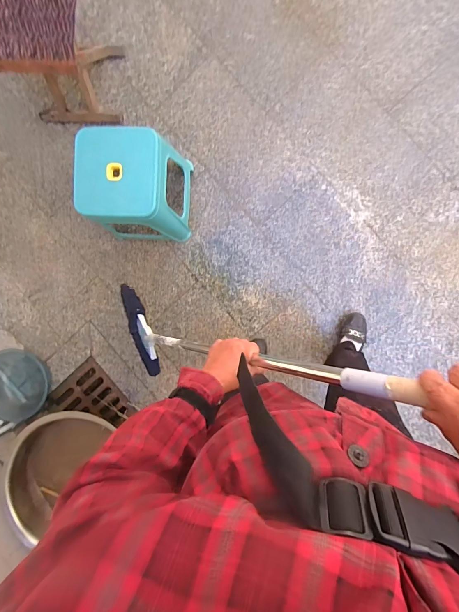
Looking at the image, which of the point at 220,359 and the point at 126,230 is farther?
the point at 126,230

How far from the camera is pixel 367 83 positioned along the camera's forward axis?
1.093 metres

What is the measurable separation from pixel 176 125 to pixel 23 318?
3.254ft

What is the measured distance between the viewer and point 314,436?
25.3 centimetres

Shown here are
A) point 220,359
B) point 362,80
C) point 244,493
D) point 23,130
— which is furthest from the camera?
point 23,130

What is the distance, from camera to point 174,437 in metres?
0.389

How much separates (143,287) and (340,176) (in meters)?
0.859

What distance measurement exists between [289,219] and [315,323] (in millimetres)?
405

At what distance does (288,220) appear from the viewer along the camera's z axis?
116.3cm

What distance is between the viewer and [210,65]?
1.142 m

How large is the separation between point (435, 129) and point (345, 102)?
33.0 cm

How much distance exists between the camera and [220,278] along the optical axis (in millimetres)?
1195

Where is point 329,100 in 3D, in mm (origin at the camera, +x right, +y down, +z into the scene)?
(362, -746, 1109)

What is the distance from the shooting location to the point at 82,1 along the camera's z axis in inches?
45.79

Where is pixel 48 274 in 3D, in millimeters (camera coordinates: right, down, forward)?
(-742, -129, 1254)

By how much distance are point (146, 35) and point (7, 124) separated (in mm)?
659

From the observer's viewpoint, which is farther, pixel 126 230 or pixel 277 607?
pixel 126 230

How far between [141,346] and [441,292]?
3.587ft

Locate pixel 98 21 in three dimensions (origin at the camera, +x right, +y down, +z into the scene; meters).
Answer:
(-0.510, -1.101, 1.168)

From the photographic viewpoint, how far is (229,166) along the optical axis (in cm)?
116.2

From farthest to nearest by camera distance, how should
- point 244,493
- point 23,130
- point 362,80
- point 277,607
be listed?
1. point 23,130
2. point 362,80
3. point 244,493
4. point 277,607

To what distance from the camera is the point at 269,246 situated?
3.851 feet

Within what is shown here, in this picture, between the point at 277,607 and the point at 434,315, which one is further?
the point at 434,315
